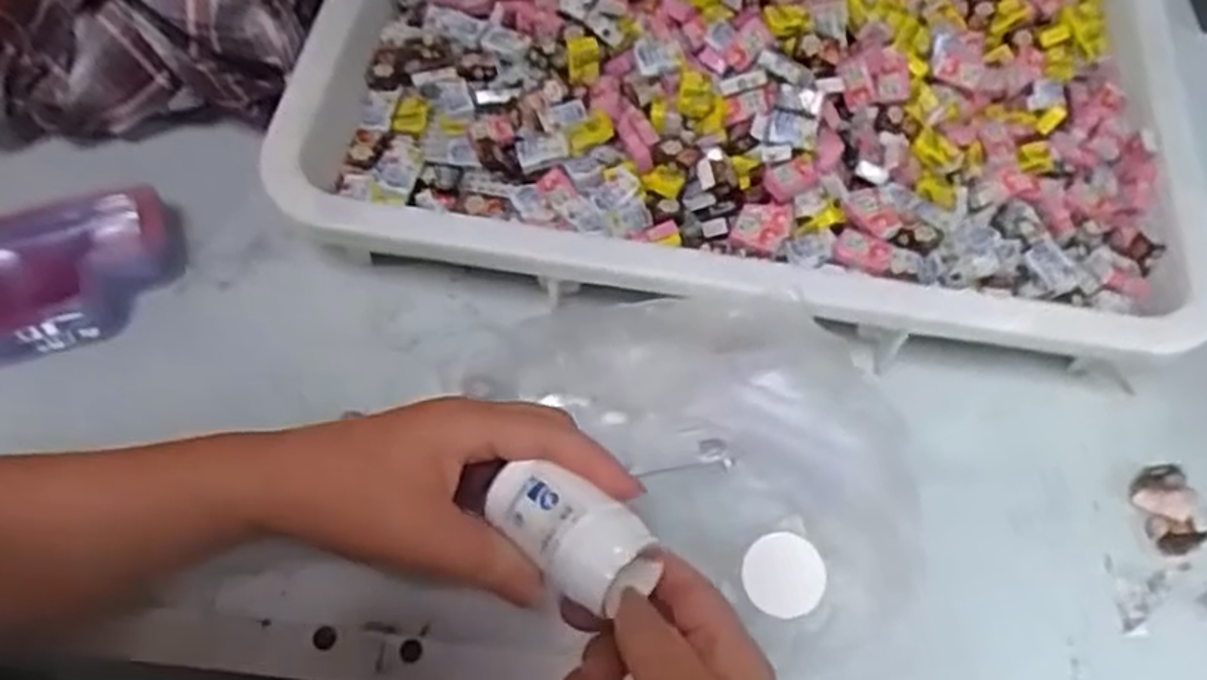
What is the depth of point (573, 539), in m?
0.350
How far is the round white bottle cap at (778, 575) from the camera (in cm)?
43.2
